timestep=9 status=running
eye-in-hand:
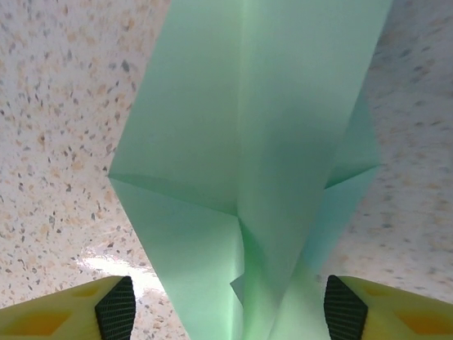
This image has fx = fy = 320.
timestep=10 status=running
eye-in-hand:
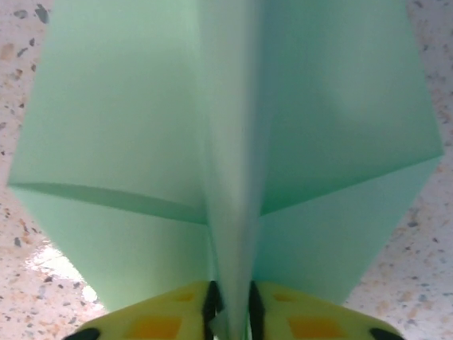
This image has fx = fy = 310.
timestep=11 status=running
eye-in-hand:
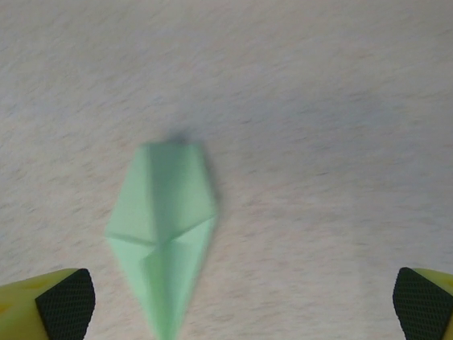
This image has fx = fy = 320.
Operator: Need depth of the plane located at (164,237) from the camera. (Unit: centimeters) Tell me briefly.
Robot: Its depth is about 31.7 centimeters.
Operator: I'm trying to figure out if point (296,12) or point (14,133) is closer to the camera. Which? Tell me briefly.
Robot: Point (14,133), by the look of it.
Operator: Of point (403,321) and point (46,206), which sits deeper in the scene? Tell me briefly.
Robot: Point (46,206) is deeper.
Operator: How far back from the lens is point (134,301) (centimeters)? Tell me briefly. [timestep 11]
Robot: About 29.7 centimeters.
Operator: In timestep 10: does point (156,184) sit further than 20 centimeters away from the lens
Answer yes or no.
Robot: no
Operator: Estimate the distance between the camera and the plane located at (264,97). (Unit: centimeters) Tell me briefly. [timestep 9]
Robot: Roughly 12.5 centimeters from the viewpoint.
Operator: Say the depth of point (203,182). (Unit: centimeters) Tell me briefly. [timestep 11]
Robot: Somewhere near 33.7 centimeters.
